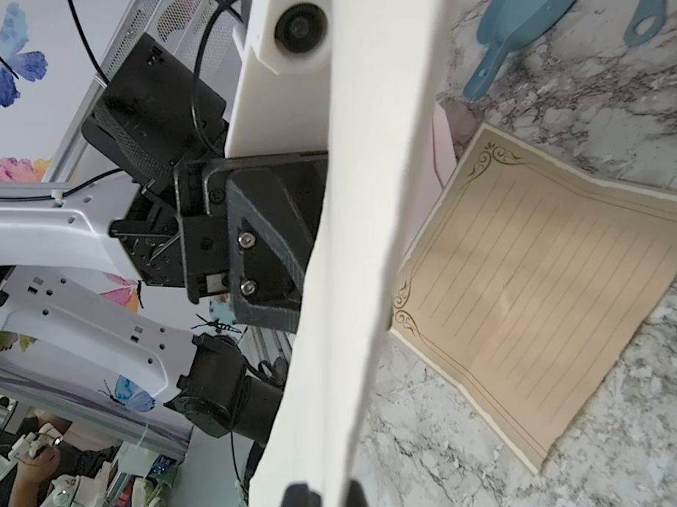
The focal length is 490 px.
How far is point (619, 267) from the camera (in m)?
0.322
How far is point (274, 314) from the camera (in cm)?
19.9
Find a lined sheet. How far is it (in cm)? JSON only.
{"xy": [547, 254], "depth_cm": 37.8}
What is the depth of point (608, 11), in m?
0.446
